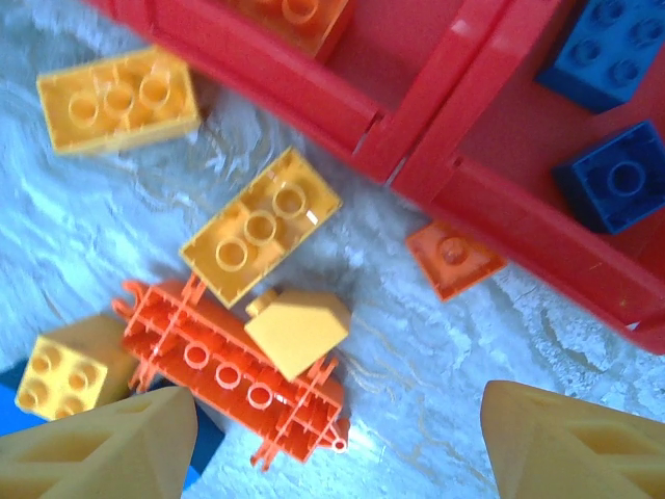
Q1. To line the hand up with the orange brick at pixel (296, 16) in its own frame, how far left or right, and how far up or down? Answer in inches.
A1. 0.6 inches left / 3.4 inches up

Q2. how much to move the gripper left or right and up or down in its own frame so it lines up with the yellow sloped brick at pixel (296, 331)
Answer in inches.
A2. 0.6 inches left / 1.0 inches down

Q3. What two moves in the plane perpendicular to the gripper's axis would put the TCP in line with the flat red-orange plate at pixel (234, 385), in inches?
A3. 1.7 inches left / 2.1 inches down

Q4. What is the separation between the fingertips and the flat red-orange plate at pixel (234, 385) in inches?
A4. around 3.6 inches

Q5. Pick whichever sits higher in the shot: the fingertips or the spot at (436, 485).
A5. the fingertips

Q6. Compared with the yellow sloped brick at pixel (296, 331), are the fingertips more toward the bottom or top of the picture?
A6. bottom

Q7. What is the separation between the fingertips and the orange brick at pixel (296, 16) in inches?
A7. around 5.5 inches

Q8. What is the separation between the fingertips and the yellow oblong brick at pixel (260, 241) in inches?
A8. around 3.4 inches

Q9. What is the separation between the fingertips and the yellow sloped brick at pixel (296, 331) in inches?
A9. around 2.7 inches

